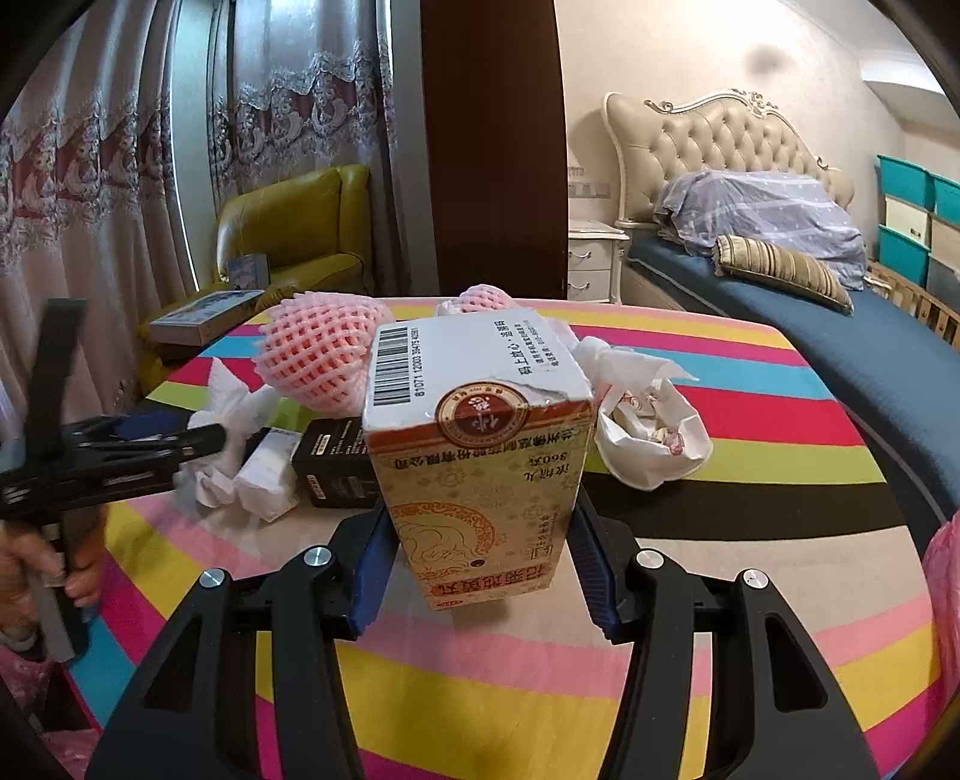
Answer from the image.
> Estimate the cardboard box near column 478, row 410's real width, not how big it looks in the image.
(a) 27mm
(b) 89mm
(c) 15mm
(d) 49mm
d
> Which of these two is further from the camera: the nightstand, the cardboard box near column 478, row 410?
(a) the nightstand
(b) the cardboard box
a
